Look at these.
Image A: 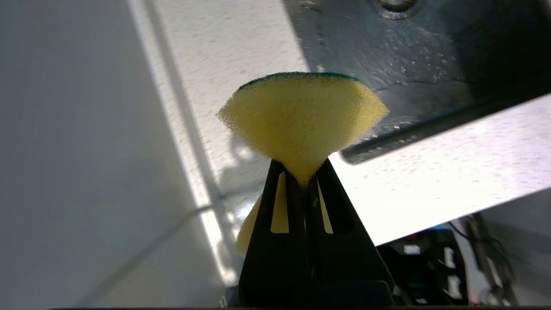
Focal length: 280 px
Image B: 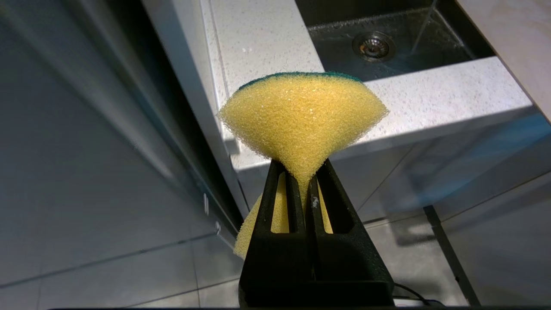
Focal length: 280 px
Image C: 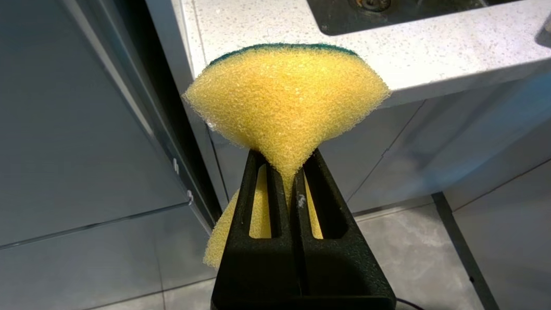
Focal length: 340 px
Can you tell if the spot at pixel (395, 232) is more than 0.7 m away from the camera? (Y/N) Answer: Y
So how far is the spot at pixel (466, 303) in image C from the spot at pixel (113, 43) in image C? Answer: 1.26 m
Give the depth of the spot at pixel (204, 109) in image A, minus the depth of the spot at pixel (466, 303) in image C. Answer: -0.73 m
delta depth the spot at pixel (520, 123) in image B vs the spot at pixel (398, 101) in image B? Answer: 0.09 m
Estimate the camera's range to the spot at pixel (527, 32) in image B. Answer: 0.49 m
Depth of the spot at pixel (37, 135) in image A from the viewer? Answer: 0.21 m
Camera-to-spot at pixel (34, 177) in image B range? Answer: 0.16 m
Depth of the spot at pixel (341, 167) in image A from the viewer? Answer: 0.34 m
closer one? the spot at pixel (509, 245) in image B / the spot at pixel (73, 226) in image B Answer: The spot at pixel (73, 226) in image B
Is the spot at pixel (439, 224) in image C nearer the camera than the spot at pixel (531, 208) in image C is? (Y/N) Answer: N
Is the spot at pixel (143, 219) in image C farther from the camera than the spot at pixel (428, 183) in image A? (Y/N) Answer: Y
